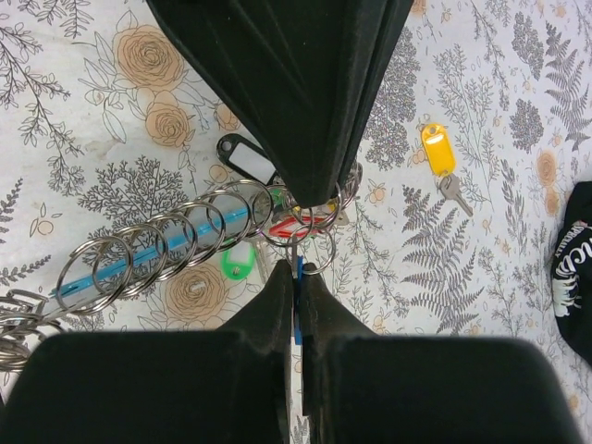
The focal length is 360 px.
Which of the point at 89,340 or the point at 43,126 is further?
the point at 43,126

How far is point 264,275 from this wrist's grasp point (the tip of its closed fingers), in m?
0.107

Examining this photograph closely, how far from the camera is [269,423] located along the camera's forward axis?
0.200ft

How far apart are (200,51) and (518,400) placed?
0.351 ft

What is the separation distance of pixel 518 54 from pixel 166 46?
367 millimetres

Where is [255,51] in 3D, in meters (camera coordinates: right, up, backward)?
(-0.012, 0.047, -0.098)

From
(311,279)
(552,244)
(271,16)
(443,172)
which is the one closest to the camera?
(271,16)

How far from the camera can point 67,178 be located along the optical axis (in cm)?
19.8

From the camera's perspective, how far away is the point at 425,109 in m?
0.323

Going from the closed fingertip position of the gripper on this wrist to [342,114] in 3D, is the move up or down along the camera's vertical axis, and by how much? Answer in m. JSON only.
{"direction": "up", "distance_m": 0.049}

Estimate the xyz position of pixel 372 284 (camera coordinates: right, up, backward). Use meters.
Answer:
(0.060, -0.048, -0.296)

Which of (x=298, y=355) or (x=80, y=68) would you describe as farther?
(x=80, y=68)

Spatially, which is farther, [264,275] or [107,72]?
[264,275]

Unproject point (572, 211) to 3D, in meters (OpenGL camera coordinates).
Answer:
(0.321, 0.018, -0.422)

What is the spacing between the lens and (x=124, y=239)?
0.687ft

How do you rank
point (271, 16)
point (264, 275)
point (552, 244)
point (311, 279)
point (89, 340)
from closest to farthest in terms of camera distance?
point (89, 340) < point (271, 16) < point (311, 279) < point (264, 275) < point (552, 244)

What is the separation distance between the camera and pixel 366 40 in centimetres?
8.5

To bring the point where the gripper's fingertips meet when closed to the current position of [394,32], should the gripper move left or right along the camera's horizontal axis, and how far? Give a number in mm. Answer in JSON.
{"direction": "right", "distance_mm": 26}

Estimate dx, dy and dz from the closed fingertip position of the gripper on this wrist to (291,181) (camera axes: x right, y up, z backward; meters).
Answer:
(-0.002, 0.033, 0.029)

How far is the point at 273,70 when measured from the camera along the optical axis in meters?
0.099

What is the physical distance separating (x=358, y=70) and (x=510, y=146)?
36.1 cm

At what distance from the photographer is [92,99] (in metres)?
0.204

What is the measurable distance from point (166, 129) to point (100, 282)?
0.325ft

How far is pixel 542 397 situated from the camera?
0.031 metres

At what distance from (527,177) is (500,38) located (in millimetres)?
149

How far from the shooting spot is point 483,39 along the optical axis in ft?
1.183
